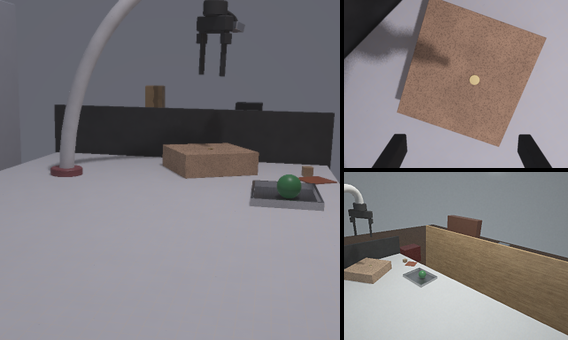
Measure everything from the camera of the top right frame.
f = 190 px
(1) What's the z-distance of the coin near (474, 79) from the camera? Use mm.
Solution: I'd say 354mm.
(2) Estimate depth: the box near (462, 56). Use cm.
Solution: About 34.7cm.
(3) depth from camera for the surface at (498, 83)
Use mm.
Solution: Roughly 354mm from the viewpoint.
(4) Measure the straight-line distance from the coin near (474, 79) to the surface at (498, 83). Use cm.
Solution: approx 4.5cm
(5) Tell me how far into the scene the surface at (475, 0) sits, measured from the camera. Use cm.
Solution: That's 38.4cm.
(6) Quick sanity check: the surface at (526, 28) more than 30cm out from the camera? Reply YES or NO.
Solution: YES.
